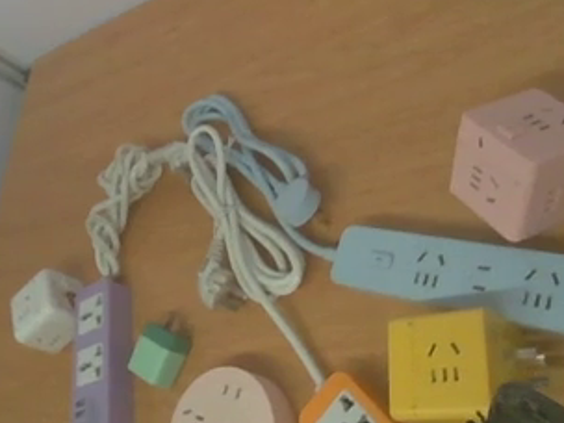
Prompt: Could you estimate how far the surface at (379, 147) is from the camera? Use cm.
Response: 58.2

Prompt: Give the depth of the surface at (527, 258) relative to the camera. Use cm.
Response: 45.4

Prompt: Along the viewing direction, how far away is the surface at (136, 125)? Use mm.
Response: 795

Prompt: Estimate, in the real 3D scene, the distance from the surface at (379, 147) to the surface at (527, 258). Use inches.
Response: 6.4

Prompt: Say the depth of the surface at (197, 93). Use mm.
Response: 748

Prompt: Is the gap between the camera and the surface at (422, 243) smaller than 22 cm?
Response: Nope.

